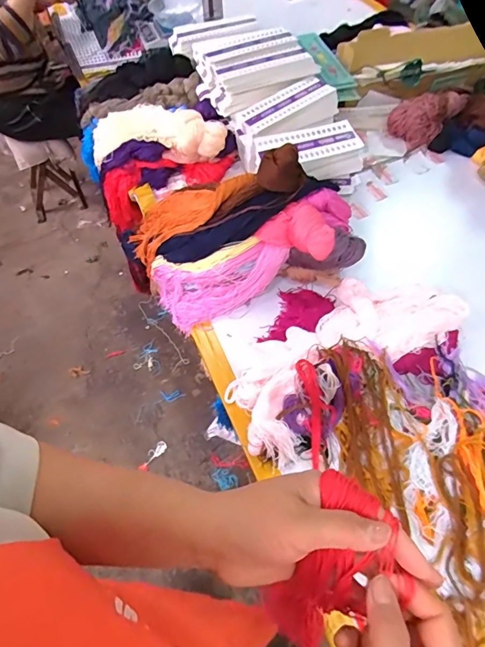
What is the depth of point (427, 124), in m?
1.103
